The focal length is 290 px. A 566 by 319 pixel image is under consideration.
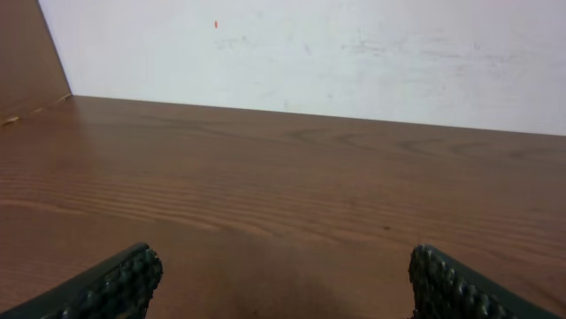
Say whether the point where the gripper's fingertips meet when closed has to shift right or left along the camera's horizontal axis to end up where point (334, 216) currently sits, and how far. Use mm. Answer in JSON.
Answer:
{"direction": "right", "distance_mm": 62}

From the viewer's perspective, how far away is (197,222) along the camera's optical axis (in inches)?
13.08

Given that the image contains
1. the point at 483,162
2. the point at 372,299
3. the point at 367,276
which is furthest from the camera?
the point at 483,162

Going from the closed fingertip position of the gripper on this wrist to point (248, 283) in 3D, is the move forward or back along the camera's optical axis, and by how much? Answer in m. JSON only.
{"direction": "forward", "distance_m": 0.174}

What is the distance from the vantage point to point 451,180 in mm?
428

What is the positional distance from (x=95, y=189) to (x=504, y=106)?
2.399 ft

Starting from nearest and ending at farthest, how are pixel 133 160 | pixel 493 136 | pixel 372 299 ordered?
pixel 372 299, pixel 133 160, pixel 493 136

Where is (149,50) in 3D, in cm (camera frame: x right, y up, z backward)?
(-27.5, 22.3, -57.8)

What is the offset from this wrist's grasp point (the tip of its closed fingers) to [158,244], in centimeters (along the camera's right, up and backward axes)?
(-13.3, -5.5, -20.8)

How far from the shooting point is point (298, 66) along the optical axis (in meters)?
0.568

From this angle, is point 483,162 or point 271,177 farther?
point 483,162

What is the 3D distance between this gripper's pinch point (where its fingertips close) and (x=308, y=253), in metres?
0.218

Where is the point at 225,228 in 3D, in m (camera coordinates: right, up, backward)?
(-0.067, -0.077, -0.327)

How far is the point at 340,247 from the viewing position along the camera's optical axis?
1.019 feet

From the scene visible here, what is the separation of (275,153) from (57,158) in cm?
33.5

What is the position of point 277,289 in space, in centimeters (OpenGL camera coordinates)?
(-0.7, -12.0, -26.6)

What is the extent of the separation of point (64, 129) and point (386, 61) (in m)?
0.606

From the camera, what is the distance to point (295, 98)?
23.78 inches

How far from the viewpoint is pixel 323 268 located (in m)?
0.288

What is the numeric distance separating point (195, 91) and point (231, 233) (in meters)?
0.397

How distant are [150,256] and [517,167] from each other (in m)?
0.567

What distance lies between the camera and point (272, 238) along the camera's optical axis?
1.042 ft

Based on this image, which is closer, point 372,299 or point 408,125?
point 372,299

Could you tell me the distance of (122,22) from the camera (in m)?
0.555

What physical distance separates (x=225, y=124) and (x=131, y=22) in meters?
0.271

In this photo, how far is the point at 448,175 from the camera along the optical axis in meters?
0.437

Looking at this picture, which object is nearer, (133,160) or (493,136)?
(133,160)
